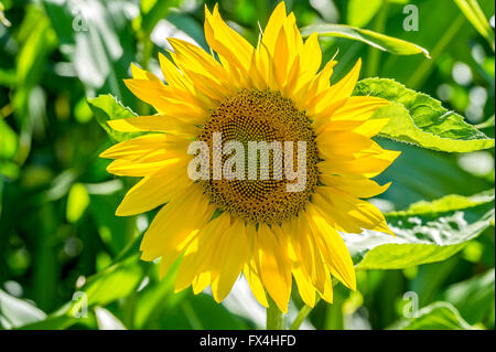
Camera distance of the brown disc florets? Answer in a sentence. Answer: It's roughly 535 mm from the lens.
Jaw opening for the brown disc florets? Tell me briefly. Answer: About 81 mm.
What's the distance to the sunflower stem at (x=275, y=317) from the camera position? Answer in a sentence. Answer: It's 567 mm away.
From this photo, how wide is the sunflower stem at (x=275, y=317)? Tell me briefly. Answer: Close to 12 mm.
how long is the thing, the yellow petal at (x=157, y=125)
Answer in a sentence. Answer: I make the yellow petal at (x=157, y=125) about 57 mm.
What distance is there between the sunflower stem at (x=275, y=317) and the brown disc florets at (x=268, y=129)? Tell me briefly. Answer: Close to 121 mm.
